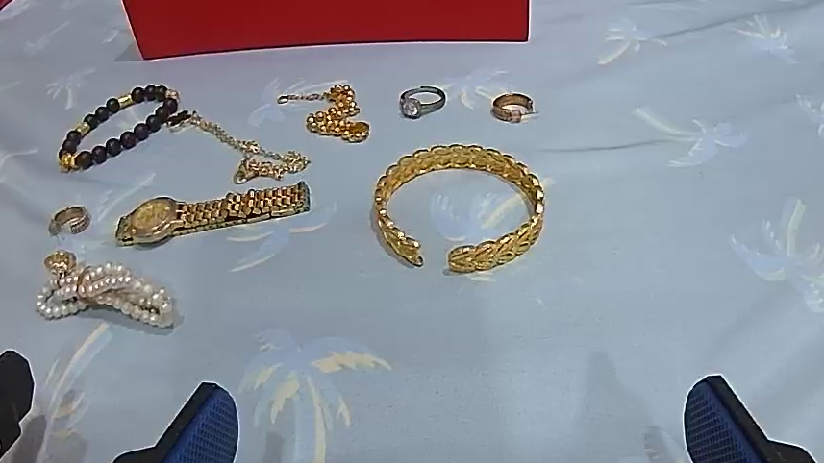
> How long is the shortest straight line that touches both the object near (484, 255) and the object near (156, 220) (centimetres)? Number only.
2.5
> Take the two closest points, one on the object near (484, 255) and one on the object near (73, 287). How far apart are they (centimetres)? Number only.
7.3
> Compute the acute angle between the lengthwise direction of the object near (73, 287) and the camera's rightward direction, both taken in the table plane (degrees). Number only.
6
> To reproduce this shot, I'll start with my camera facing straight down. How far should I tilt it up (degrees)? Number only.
47
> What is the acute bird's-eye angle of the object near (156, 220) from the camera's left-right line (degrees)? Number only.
2
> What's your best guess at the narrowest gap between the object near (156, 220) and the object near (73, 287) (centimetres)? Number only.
2.0
